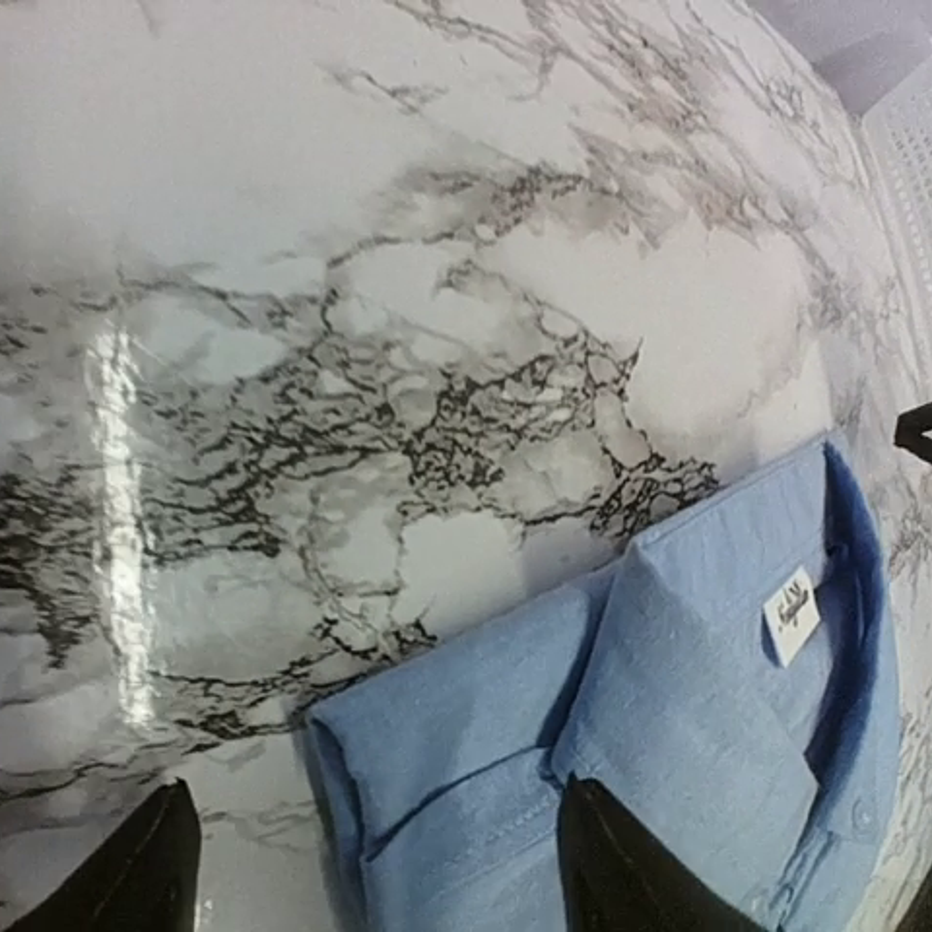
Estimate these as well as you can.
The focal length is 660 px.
If the camera pans left, does the light blue shirt @ x=637, y=678 leave the frame earlier or later than whatever is at the centre right now?
A) earlier
B) later
A) earlier
Turning the photo 90 degrees so its left edge becomes the bottom, would the small white label @ x=793, y=616 be above or below the gripper?
A) below
B) above
B) above
